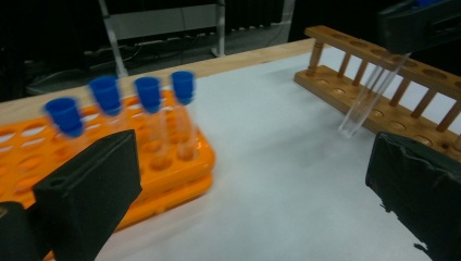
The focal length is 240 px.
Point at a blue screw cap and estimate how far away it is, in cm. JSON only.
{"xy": [102, 85], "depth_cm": 13.1}
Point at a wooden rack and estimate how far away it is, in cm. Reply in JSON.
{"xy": [393, 119], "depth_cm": 29.7}
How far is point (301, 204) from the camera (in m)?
0.22
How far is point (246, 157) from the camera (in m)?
0.26
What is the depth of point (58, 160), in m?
0.19
